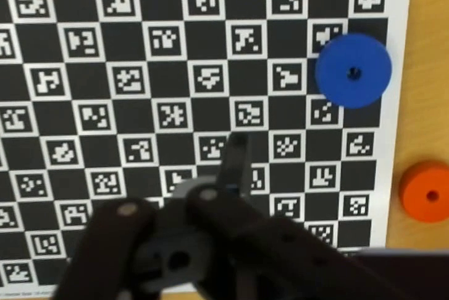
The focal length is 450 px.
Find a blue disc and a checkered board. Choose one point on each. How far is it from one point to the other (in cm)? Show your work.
Blue disc: pixel (353, 61), depth ~ 22.1 cm
Checkered board: pixel (84, 66), depth ~ 22.5 cm
Offset in the image plane ~ 13.3 cm
Depth offset = 22.5 - 22.1 = 0.4 cm
Total distance = sqrt(offset in the image plane**2 + depth offset**2) = sqrt(13.3**2 + 0.4**2) = 13.3 cm
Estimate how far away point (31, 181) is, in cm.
24.7
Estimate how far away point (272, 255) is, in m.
0.086
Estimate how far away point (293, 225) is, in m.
0.096
